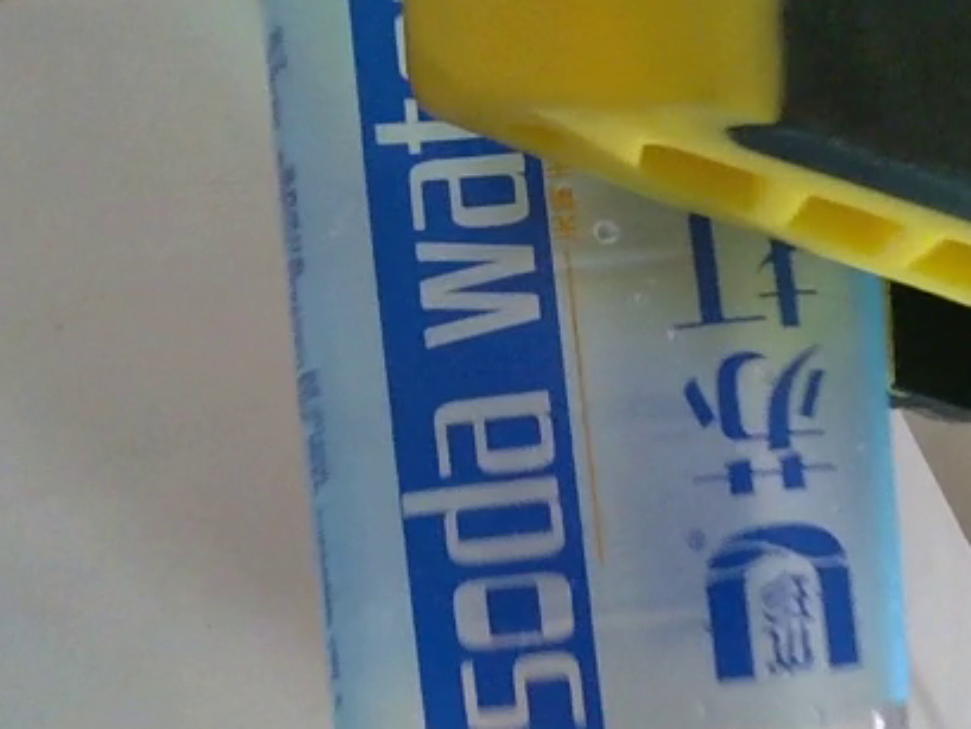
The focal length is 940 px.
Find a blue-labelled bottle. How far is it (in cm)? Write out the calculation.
Location: (594, 407)
Edge pixels: (316, 519), (888, 467)
Apparent size = sqrt((888 - 316)^2 + (519 - 467)^2) = 574 px
Actual size ≈ 5.0 cm
Depth = focal length * actual size / apparent size = 940 * 5.0 / 574 = 8.2 cm
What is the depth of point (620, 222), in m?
0.08
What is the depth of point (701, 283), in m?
0.08
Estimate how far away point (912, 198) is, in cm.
6.1
